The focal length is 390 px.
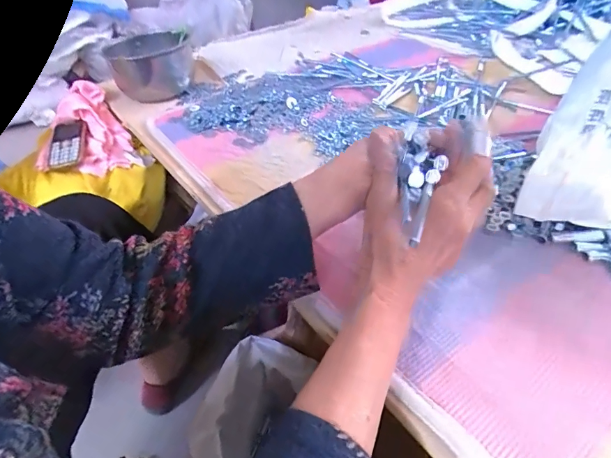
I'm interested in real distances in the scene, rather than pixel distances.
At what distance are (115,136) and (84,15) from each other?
1597 mm

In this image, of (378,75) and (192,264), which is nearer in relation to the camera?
(192,264)

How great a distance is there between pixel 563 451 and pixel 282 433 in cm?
19.7

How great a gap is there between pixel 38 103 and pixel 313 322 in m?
1.98

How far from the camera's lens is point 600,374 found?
0.31 m

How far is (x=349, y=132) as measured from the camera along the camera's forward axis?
59.1cm

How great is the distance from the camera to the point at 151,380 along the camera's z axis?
76.6 cm

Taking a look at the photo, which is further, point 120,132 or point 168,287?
point 120,132

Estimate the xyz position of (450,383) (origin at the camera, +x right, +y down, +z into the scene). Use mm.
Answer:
(114, 122, 308)

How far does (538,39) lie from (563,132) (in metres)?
0.63

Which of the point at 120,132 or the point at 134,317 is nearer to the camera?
the point at 134,317

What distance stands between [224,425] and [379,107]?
1.921 feet

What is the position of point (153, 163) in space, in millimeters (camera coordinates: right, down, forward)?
(-284, -122, 731)

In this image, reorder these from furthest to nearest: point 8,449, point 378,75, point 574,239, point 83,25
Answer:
point 83,25
point 378,75
point 574,239
point 8,449

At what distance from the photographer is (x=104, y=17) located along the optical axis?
188.4cm

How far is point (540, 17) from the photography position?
117.0cm

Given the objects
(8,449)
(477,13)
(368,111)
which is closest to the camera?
(8,449)

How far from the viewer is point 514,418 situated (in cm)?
28.8

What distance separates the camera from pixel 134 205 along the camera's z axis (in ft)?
2.11

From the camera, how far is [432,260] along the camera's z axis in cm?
28.9

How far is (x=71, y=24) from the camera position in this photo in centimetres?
188.4

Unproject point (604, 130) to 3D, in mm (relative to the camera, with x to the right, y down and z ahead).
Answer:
(340, -112, 446)

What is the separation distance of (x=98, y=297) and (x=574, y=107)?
567 mm
